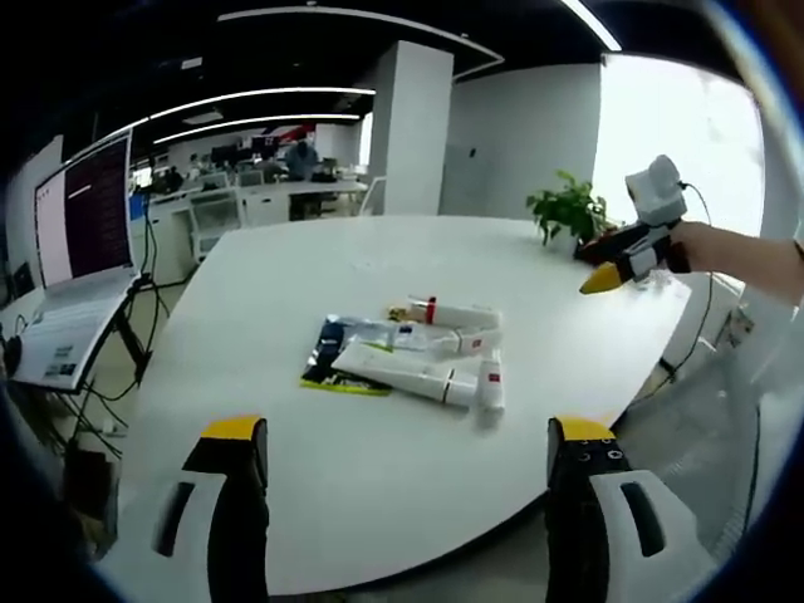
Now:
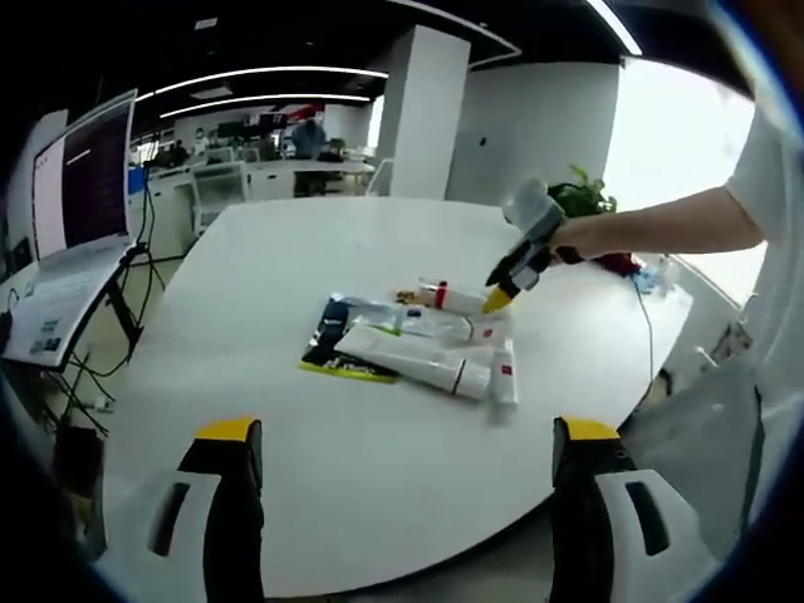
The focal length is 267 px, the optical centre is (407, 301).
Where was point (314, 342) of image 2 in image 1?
[313, 361]
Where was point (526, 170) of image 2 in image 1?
[514, 178]
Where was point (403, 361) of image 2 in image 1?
[396, 374]
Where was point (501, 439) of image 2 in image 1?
[492, 443]
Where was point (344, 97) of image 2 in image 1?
[334, 116]
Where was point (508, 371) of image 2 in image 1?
[495, 378]
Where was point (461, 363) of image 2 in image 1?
[449, 374]
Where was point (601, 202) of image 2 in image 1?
[590, 204]
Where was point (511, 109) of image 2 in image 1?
[498, 118]
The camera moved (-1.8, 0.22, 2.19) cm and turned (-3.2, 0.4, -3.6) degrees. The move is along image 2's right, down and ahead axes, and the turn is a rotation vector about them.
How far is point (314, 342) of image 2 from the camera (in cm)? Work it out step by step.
Match in image 1: (313, 361)
Lens distortion: small
With the camera's turn undone = (313, 361) rotated by (3.2, -0.4, 3.6) degrees = (309, 340)
Shift in x = 309 − 314 = -5 px, too small to triangulate
Depth by eye ≈ 33.3 cm
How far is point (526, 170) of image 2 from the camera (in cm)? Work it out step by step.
Match in image 1: (514, 178)
Lens distortion: too large to triangulate
Depth by eye ≈ 256.3 cm
